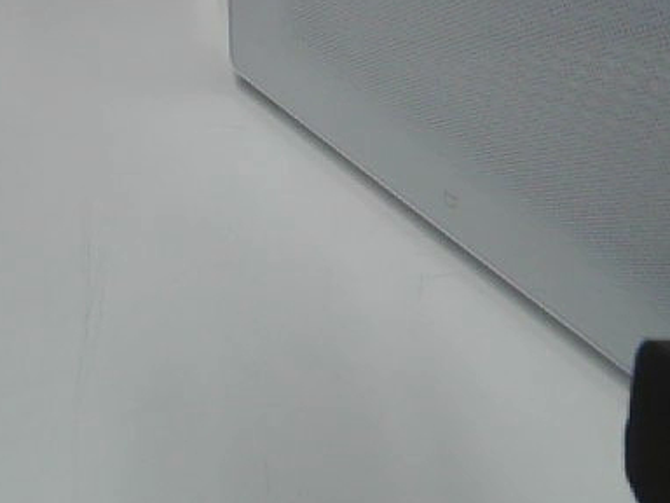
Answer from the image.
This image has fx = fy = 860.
(1) Could you work out the distance between pixel [407, 170] and pixel [149, 9] in m? Format: JSON
Solution: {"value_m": 0.248}
(2) Does the camera see pixel [407, 170] from a shorter distance than pixel [149, 9]? Format: JSON
Solution: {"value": true}
(3) Estimate the distance between the camera and pixel [93, 502]. In m, please. Format: JSON
Solution: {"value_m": 0.376}
